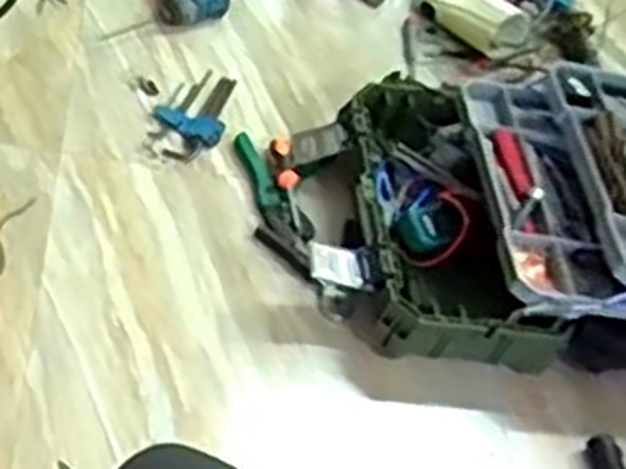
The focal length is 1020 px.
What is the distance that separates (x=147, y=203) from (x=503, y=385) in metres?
0.544

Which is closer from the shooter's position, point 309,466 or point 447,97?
point 309,466

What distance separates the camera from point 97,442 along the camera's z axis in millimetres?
1241

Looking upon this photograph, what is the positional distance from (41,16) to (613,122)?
90.3cm

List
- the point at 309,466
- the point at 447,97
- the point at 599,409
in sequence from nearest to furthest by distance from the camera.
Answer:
the point at 309,466 → the point at 599,409 → the point at 447,97

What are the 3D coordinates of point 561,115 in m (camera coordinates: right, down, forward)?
(0.342, -0.175, 1.643)

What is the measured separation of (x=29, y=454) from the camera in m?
1.200

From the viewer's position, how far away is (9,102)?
1576mm

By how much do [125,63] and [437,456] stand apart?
0.800 meters

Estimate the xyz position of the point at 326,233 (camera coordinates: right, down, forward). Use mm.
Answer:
(12, -2, 1575)

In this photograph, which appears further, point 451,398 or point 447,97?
point 447,97

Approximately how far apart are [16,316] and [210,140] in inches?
18.75

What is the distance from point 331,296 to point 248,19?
2.168 ft

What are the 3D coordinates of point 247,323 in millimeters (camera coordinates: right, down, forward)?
(-94, 122, 1436)

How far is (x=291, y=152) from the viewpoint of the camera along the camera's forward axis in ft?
5.286

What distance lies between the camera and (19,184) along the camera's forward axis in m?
1.475

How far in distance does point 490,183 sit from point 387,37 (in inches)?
21.48

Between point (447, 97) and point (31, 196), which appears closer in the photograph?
point (31, 196)

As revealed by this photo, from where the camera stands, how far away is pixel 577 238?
1.509 meters

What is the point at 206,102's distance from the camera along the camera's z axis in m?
1.698

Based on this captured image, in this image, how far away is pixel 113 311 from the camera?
137.2 centimetres

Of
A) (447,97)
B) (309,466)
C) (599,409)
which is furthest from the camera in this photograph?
(447,97)

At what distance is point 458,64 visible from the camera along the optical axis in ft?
6.465
